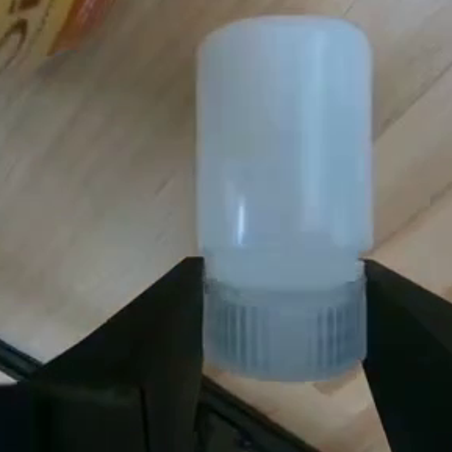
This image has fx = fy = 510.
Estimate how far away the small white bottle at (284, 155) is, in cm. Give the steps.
Physical size ≈ 6.1 cm
Endpoints: (284, 16), (284, 380)
Size in the image = 380 - 16 = 364 px
Depth = focal length * physical size / size in the image = 510 * 6.1 / 364 = 8.5 cm
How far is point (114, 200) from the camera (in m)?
0.303
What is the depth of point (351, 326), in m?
0.086
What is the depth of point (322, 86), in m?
0.086
